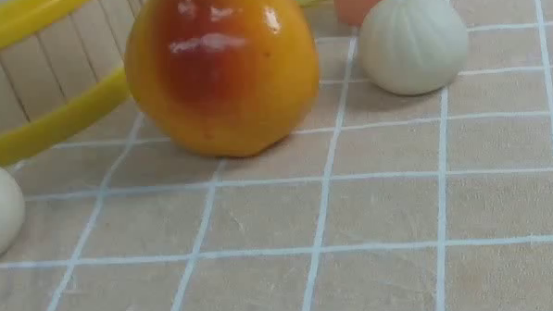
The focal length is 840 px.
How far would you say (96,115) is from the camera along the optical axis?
1.402 feet

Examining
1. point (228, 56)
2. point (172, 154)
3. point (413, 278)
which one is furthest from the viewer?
point (172, 154)

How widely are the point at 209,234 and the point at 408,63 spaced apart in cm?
11.9

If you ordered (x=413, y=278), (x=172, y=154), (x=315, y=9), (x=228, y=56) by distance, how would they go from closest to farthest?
(x=413, y=278) < (x=228, y=56) < (x=172, y=154) < (x=315, y=9)

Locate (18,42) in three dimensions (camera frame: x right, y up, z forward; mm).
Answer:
(-108, 47, 390)

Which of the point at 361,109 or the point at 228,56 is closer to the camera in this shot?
the point at 228,56

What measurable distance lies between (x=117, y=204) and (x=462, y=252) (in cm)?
15.1

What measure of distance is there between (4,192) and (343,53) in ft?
0.581

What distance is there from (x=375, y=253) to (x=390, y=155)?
0.061 m

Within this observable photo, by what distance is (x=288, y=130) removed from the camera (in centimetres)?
37.5

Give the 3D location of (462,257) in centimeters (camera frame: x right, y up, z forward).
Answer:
(6.8, -3.7, 30.1)

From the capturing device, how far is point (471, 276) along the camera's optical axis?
29.2 centimetres

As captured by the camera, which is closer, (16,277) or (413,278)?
(413,278)

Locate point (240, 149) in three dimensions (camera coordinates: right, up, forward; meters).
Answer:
(-0.015, 0.002, 0.369)

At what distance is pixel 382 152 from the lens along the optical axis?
36.2 centimetres

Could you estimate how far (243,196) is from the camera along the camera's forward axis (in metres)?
0.357

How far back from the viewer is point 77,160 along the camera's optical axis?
402 millimetres

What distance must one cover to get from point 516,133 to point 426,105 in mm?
48

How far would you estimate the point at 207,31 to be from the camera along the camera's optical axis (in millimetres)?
342

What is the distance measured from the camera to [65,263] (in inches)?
13.58

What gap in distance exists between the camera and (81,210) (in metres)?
0.371

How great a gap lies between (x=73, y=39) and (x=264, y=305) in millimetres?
173

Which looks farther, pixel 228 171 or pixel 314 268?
pixel 228 171
